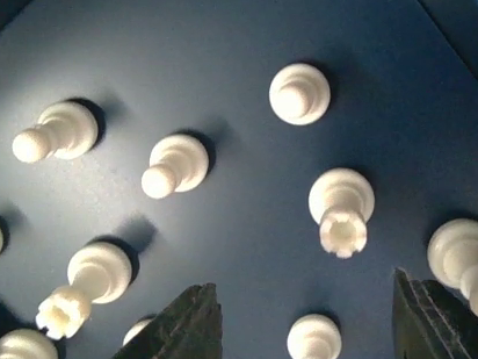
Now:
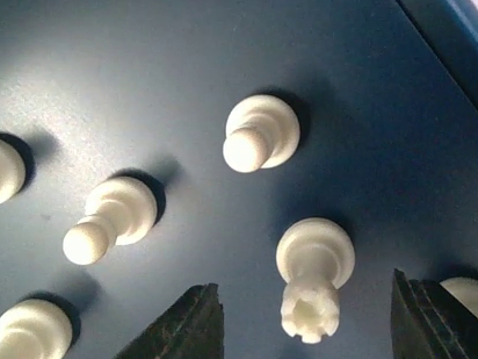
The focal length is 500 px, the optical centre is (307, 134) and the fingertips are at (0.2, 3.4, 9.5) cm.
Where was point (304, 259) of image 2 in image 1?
[335, 196]
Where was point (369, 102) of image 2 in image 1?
[387, 71]
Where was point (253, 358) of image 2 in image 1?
[286, 290]
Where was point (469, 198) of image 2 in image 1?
[470, 152]
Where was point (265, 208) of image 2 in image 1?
[299, 159]
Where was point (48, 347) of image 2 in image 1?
[114, 280]
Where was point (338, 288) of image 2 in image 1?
[364, 219]
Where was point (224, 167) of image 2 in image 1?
[267, 124]
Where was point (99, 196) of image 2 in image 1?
[160, 150]
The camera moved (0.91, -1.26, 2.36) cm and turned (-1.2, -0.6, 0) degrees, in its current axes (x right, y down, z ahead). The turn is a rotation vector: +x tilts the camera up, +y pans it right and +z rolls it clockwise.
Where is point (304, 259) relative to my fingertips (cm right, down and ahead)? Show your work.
In image 1: (335, 196)
Lens distortion: small
Corrected for the turn = (335, 196) rotated by (1.2, 0.6, 0) degrees = (340, 185)
Shift in y = 185 - 259 = -74 px
Pixels from centre = 185 - 134 = 51 px
Depth = (focal length * move down - pixels from centre * move ahead) / shift = (500 * (-1.26) - 51 * 2.36) / (-74) = (-630 - 120.36) / (-74) = -750.36 / (-74) = 10.1 cm
Right of the camera = (x - centre x) * depth / focal length = (304 - 307) * 10.1 / 500 = -0.1 cm
Down from the camera = (y - centre y) * depth / focal length = (259 - 134) * 10.1 / 500 = 2.5 cm
From the fingertips = (right, down, depth) - fingertips = (-0.1, 2.5, 10.1) - (0.2, 3.4, 9.5) = (-0.3, -0.9, 0.6) cm
Would the fingertips close on that exact spot? maybe
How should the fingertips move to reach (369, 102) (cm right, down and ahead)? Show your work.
In image 1: (387, 71)
Lens distortion: small
Corrected for the turn = (387, 71) rotated by (1.2, 0.6, 0) degrees = (393, 60)
Shift in y = 60 - 102 = -42 px
Pixels from centre = 60 - 134 = -74 px
Depth = (focal length * move down - pixels from centre * move ahead) / shift = (500 * (-1.26) - (-74) * 2.36) / (-42) = (-630 - (-174.64)) / (-42) = -455.36 / (-42) = 10.8 cm
Right of the camera = (x - centre x) * depth / focal length = (369 - 307) * 10.8 / 500 = 1.3 cm
Down from the camera = (y - centre y) * depth / focal length = (102 - 134) * 10.8 / 500 = -0.7 cm
From the fingertips = (right, down, depth) - fingertips = (1.3, -0.7, 10.8) - (0.2, 3.4, 9.5) = (1.1, -4.1, 1.3) cm
Would the fingertips close on that exact spot? no
